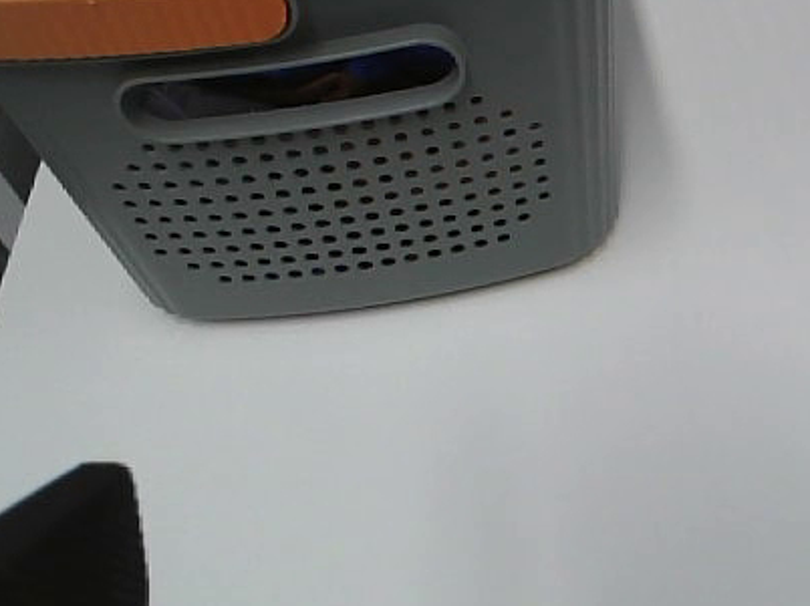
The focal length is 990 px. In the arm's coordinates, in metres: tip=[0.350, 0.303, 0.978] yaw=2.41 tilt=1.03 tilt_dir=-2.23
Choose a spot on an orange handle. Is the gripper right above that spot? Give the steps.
Orange handle: at (85, 11)
Where the gripper would land: below the picture
Gap right in the picture ~ -0.146 m
Gap up in the picture ~ 0.205 m
Picture right, in the arm's axes = (cos(yaw), sin(yaw)) = (cos(2.41), sin(2.41)) = (-0.744, 0.668)
Picture up, in the arm's axes = (-sin(yaw), cos(yaw)) = (-0.668, -0.744)
Move = gap right * picture right + gap up * picture up = -0.146 * (-0.744, 0.668) + 0.205 * (-0.668, -0.744) = (-0.028, -0.250) m
New position = tip + move = (0.350, 0.303) + (-0.028, -0.250) = (0.322, 0.053) m
Distance to move = sqrt((-0.028)**2 + (-0.250)**2) = 0.252 m
Lined up (within 0.02 m)? 0.252 >= 0.02, so no
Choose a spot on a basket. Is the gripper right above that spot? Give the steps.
Basket: at (379, 192)
Where the gripper would land: below the picture
Gap right in the picture ~ -0.078 m
Gap up in the picture ~ 0.219 m
Picture right, in the arm's axes = (cos(yaw), sin(yaw)) = (cos(2.41), sin(2.41)) = (-0.744, 0.668)
Picture up, in the arm's axes = (-sin(yaw), cos(yaw)) = (-0.668, -0.744)
Move = gap right * picture right + gap up * picture up = -0.078 * (-0.744, 0.668) + 0.219 * (-0.668, -0.744) = (-0.088, -0.215) m
New position = tip + move = (0.350, 0.303) + (-0.088, -0.215) = (0.262, 0.088) m
Distance to move = sqrt((-0.088)**2 + (-0.215)**2) = 0.232 m
Lined up (within 0.02 m)? 0.232 >= 0.02, so no
